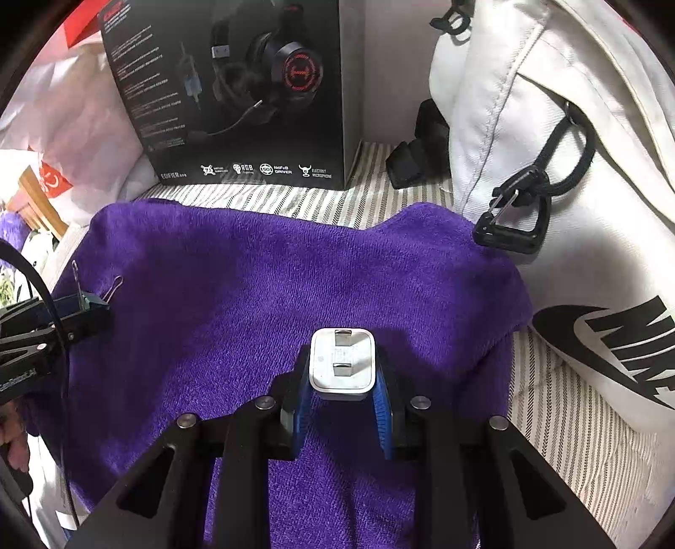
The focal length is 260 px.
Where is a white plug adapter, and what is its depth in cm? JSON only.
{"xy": [343, 353], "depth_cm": 10.1}
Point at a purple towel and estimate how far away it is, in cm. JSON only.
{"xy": [219, 302], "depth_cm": 14.4}
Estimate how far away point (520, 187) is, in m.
0.07
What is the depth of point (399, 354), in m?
0.12
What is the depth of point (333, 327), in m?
0.13
